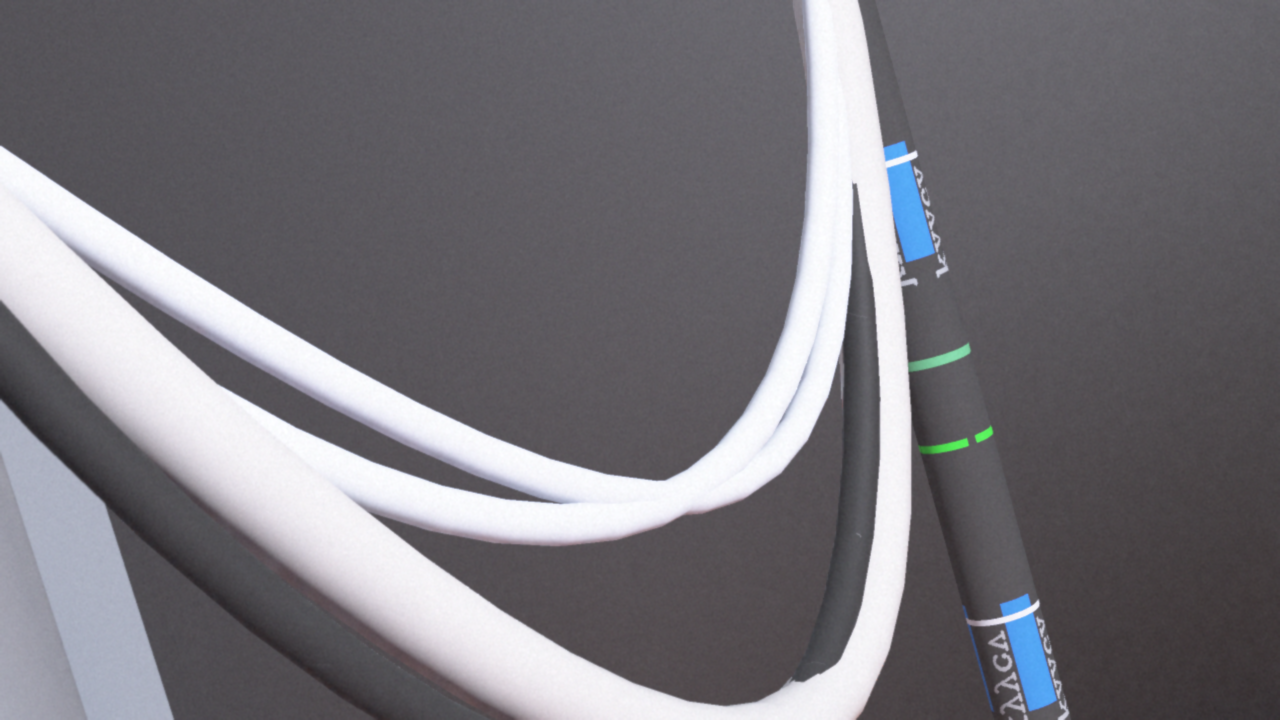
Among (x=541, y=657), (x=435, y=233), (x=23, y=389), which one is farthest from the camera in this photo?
(x=435, y=233)

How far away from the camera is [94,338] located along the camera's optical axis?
0.865ft

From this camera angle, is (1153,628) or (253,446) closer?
(253,446)

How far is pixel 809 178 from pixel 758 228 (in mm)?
464

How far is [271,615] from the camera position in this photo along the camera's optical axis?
0.287 meters

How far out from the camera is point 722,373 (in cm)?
93.8

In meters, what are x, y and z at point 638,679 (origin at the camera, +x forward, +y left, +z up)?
(0.952, 0.001, -0.126)

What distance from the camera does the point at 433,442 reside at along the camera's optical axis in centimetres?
32.6

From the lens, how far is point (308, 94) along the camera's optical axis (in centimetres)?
92.1

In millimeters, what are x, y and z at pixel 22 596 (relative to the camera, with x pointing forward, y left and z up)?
(236, 61, -23)

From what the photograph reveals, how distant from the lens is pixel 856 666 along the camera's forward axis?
16.73 inches

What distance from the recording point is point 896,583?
1.463 feet

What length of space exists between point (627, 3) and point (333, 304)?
0.532 feet

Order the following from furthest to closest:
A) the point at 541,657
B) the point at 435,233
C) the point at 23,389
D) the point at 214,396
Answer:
1. the point at 435,233
2. the point at 541,657
3. the point at 214,396
4. the point at 23,389

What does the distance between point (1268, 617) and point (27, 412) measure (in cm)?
77.0

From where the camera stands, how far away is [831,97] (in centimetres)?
47.5

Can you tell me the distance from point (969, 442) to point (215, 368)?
493 millimetres

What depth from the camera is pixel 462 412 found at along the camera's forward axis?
0.937 metres

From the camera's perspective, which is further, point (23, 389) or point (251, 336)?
point (251, 336)

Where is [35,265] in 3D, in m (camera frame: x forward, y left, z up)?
(0.257, 0.064, 0.010)

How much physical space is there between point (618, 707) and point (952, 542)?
0.566ft

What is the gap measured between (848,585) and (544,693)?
117mm
